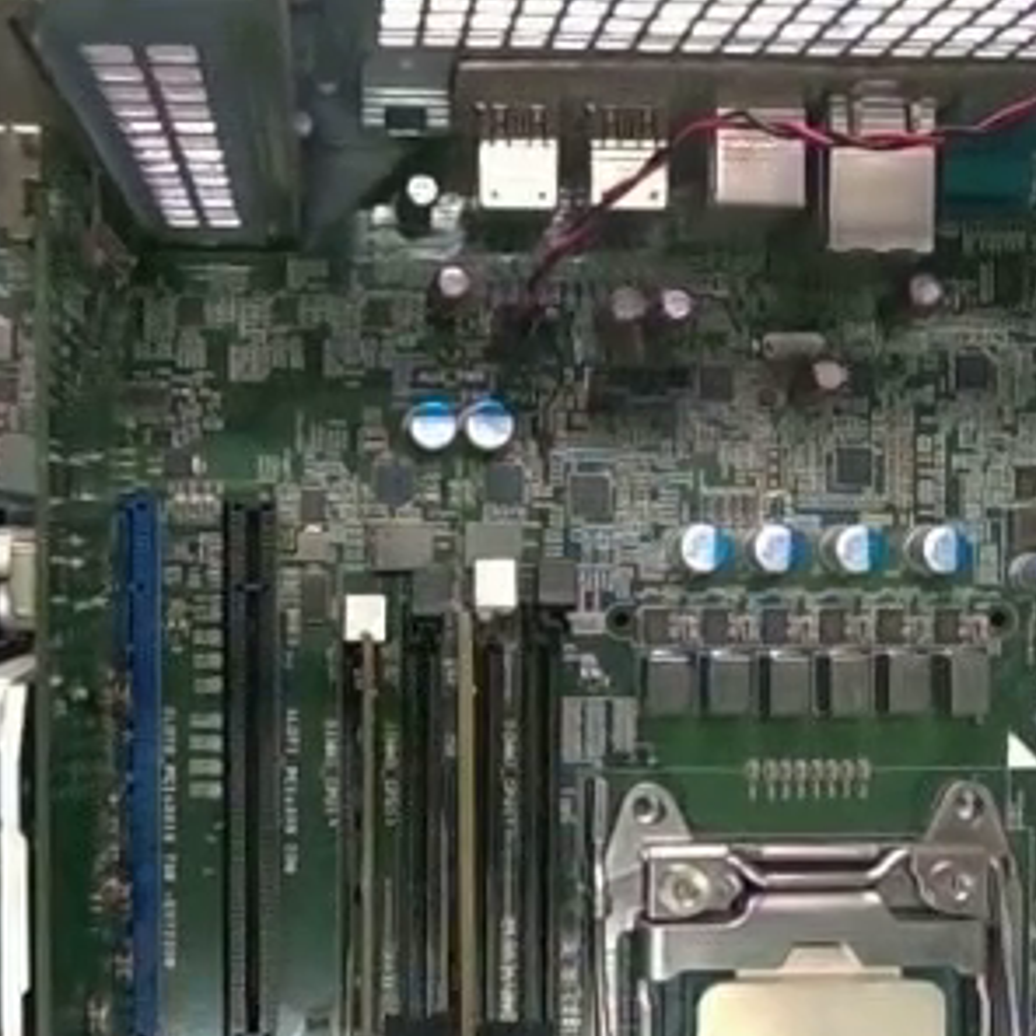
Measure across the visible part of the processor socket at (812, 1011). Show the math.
Real size ≈ 7.3 cm
Edge pixels: (603, 1014), (1027, 1009)
Apparent size = √((1027 - 603)² + (1014 - 1009)²) = 424 px
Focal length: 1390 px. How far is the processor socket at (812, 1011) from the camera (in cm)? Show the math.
Distance from the camera = focal length · real size / apparent size = 1390 · 7.3 / 424 = 23.9 cm
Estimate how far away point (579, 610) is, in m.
0.238
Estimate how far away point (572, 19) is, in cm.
18.8
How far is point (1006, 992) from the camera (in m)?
0.236
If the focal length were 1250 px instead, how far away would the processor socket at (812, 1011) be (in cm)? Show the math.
Distance from the camera = focal length · real size / apparent size = 1250 · 7.3 / 424 = 21.5 cm
